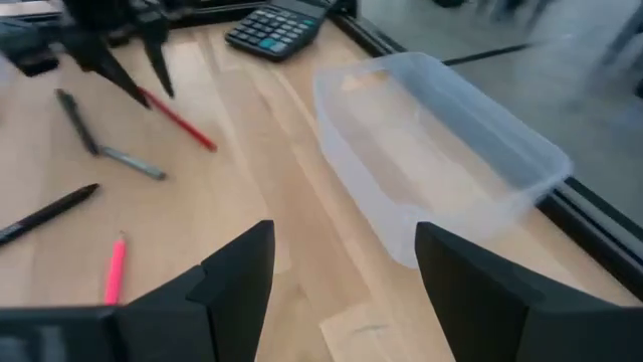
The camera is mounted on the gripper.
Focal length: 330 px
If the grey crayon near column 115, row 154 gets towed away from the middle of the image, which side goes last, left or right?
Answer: Right
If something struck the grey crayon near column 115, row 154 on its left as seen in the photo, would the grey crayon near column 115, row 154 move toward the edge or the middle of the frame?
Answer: The middle
